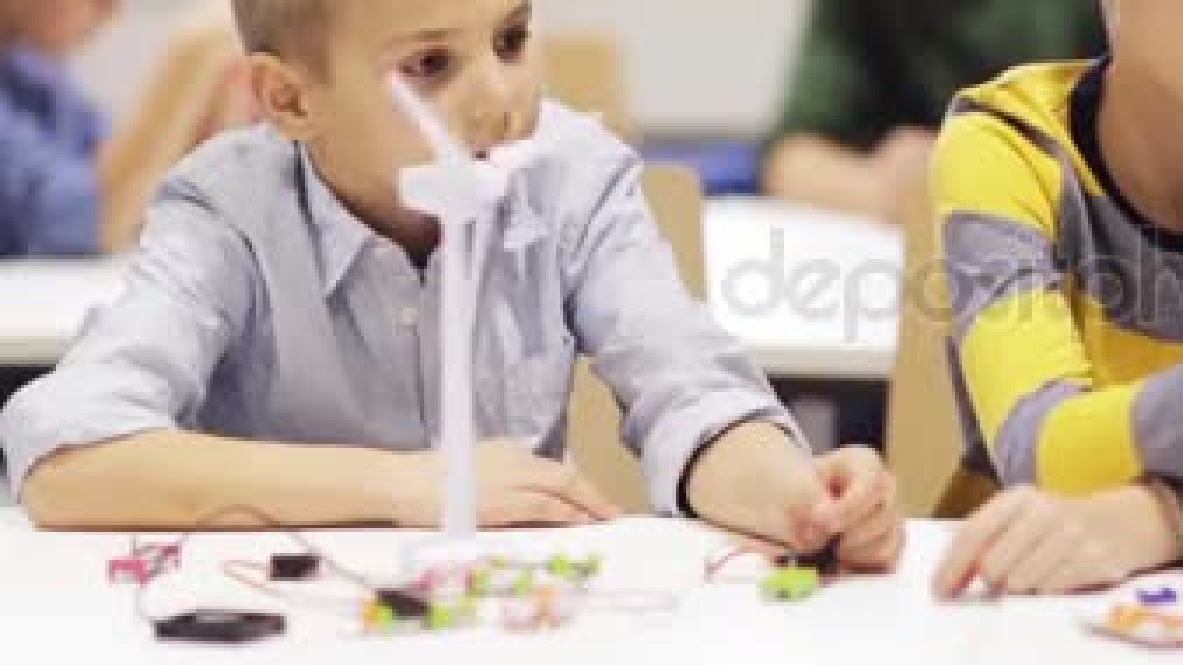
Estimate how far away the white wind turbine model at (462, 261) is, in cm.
210.3
